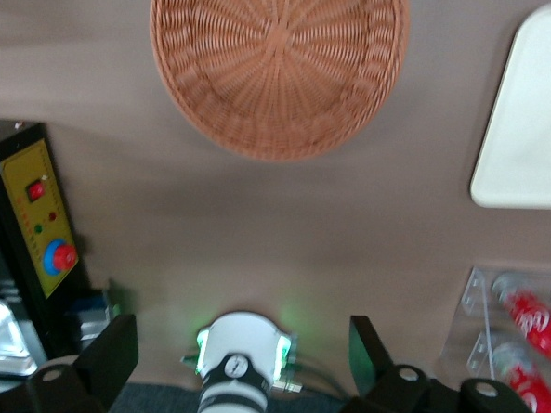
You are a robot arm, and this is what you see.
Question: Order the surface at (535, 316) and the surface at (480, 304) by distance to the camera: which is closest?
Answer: surface at (535, 316)

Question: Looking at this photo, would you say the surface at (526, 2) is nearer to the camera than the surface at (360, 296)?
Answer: Yes

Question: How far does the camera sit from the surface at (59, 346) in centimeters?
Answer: 61.4

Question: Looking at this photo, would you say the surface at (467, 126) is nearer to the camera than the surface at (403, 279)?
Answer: Yes

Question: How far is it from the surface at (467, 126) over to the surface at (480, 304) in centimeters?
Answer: 34.0

